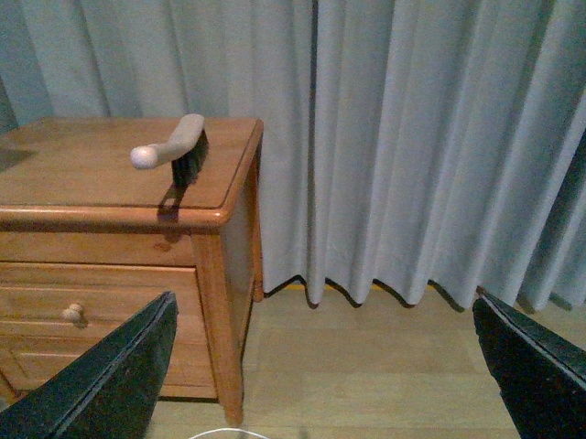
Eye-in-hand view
Fingertips to the brush: how far?

Approximately 39 centimeters.

